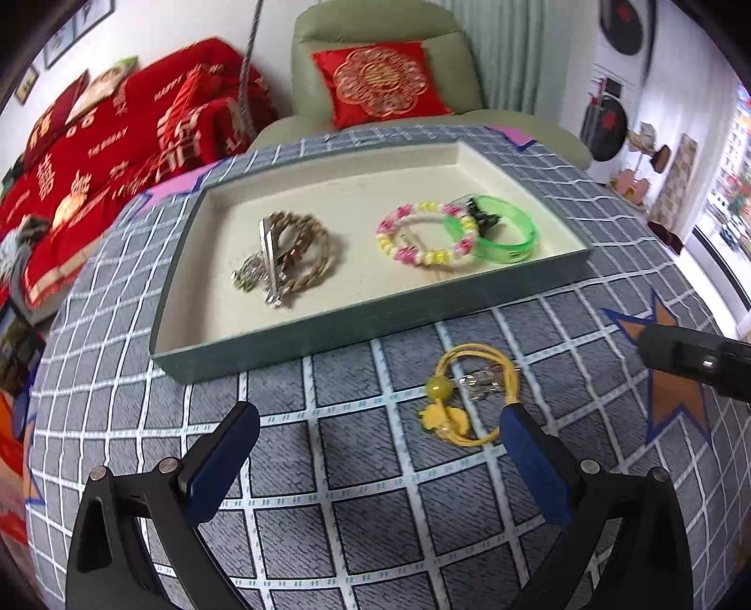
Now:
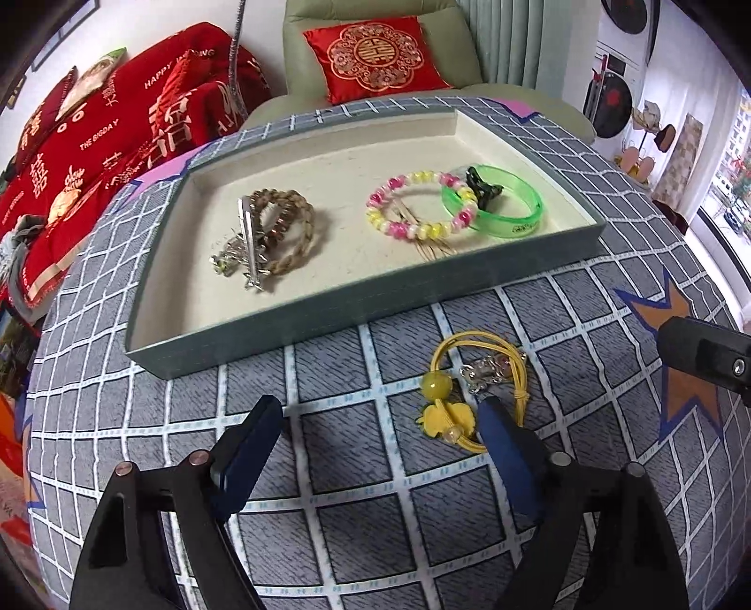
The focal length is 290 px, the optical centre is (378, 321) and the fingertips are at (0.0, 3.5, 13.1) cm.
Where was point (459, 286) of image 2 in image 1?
[460, 307]
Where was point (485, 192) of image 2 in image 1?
[484, 221]
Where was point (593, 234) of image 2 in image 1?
[583, 258]
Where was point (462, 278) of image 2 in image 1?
[463, 299]
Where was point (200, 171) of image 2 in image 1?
[216, 190]
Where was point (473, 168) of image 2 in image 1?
[473, 198]
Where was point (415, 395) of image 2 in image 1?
[422, 402]
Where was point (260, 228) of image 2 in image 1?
[278, 248]
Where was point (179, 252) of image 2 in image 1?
[198, 266]
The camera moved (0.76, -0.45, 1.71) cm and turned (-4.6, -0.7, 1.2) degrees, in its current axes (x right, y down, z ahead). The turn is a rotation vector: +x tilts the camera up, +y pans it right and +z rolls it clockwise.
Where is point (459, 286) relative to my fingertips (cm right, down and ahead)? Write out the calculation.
Same point in image 1: (460, 307)
Lens distortion: small
With the camera's turn undone = (460, 307) rotated by (4.6, 0.7, -1.2) degrees = (464, 282)
Parallax in x = 464 − 459 = 5 px, too small to triangulate
Depth by eye ≈ 14.2 cm
Right of the camera ≈ 4.1 cm
Down from the camera ≈ -1.8 cm
From the fingertips = (right, down, depth) − fingertips = (4.1, -1.8, 14.2) − (0.0, 3.5, 13.1) = (4.1, -5.3, 1.1) cm
Between the fingers? no
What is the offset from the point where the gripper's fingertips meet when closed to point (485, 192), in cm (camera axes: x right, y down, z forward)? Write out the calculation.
Same point in image 1: (484, 221)
Lens distortion: too large to triangulate
Depth by eye ≈ 17.3 cm
Right of the camera ≈ 7.2 cm
Down from the camera ≈ -8.7 cm
From the fingertips = (right, down, depth) − fingertips = (7.2, -8.7, 17.3) − (0.0, 3.5, 13.1) = (7.2, -12.2, 4.2) cm
Between the fingers? no
